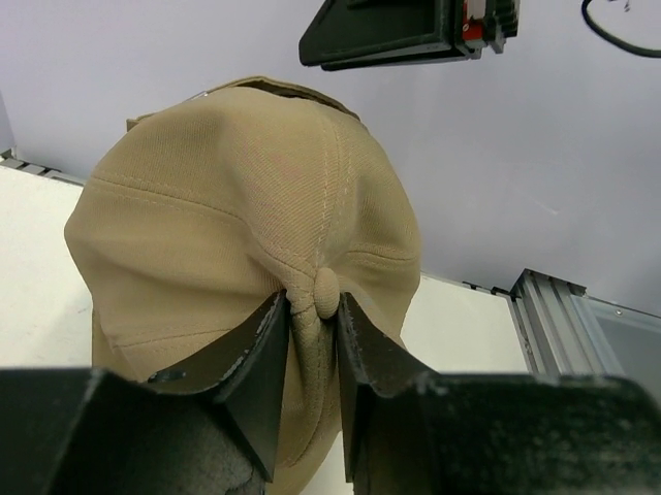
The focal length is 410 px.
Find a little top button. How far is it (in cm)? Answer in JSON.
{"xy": [326, 286], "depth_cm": 14.3}
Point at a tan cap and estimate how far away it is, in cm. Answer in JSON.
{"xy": [253, 190], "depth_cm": 14.4}
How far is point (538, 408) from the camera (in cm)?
3.2
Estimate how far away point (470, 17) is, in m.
0.154
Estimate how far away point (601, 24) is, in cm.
39.2
